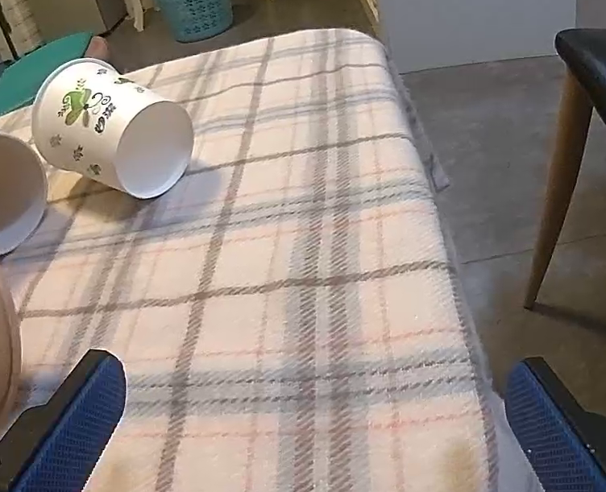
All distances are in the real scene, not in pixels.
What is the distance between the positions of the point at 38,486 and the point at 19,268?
20.9 cm

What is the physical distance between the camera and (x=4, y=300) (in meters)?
0.174

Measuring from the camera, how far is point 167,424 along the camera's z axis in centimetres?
16.1

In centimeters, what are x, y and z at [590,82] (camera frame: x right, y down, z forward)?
(26.6, -14.8, 38.7)

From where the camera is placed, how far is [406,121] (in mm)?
270

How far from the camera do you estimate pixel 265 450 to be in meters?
0.148

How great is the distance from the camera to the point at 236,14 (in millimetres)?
2130

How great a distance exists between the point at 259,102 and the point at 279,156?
0.070 meters

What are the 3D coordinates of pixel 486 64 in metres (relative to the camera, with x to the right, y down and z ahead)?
(0.548, -0.541, 1.347)

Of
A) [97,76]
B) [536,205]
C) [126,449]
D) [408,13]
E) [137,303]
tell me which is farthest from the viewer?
[408,13]

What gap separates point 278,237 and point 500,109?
1.125 m

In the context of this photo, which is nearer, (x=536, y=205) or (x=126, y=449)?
(x=126, y=449)

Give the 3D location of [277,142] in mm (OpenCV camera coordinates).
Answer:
(-14, -58, 273)

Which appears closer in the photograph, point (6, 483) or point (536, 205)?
point (6, 483)

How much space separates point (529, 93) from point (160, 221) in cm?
122.7

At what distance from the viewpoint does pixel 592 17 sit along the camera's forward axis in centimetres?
123.2

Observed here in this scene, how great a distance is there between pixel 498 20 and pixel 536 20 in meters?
0.124

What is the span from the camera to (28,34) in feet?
7.648

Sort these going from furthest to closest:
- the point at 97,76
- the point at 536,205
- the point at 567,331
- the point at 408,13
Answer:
the point at 408,13
the point at 536,205
the point at 567,331
the point at 97,76

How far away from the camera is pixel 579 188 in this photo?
0.905 metres

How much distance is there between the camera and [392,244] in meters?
0.199

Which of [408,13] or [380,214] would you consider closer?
[380,214]

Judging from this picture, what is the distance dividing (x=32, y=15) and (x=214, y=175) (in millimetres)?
2792
